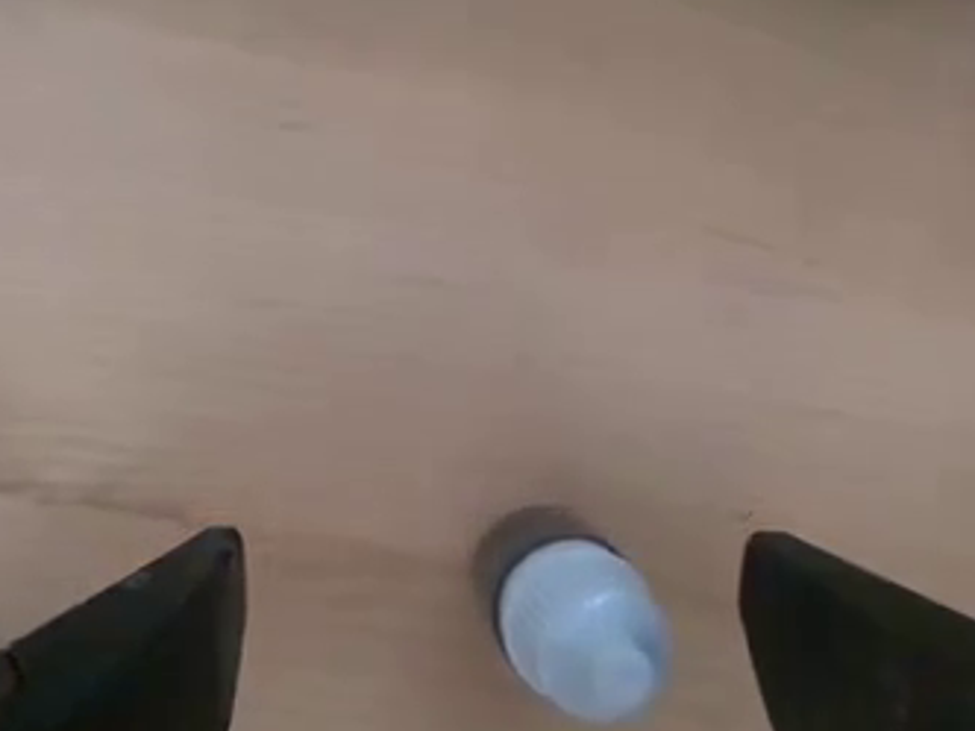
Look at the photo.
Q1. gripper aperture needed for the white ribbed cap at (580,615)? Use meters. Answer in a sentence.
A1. Width-wise, the white ribbed cap at (580,615) comes in at 0.022 meters.

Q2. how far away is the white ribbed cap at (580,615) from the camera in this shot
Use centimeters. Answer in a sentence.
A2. The depth of the white ribbed cap at (580,615) is 9.9 centimeters.

